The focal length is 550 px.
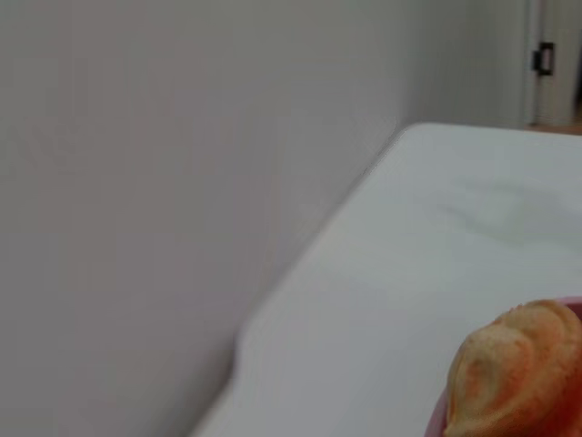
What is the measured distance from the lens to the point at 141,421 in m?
0.371

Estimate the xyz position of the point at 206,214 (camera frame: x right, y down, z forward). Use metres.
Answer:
(-0.056, -0.005, 0.399)

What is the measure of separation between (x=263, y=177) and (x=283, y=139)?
41mm

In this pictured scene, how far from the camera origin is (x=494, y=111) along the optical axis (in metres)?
1.009

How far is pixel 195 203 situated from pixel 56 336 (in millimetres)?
127

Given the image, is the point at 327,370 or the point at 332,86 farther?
the point at 332,86

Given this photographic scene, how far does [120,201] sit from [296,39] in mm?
218

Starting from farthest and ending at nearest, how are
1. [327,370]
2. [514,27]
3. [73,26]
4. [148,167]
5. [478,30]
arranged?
[514,27]
[478,30]
[327,370]
[148,167]
[73,26]

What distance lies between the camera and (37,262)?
0.962 feet

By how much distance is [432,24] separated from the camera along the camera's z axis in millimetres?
714

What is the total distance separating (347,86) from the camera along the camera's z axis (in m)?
0.549

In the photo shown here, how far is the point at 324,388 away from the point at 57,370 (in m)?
0.184

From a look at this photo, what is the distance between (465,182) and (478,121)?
411 mm

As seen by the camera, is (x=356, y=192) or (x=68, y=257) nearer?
(x=68, y=257)

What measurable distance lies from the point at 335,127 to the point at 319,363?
0.233 meters

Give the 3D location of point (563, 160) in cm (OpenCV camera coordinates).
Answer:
(28.5, -6.1, 57.3)

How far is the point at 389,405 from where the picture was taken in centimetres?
38.0

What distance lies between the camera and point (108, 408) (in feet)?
1.136

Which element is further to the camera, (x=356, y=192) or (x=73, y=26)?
(x=356, y=192)

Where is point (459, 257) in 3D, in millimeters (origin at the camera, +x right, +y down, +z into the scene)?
(152, 32, 486)

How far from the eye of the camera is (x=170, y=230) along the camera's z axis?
1.216ft

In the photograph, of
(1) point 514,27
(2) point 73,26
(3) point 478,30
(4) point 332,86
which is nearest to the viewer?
(2) point 73,26

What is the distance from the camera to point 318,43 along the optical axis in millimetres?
493
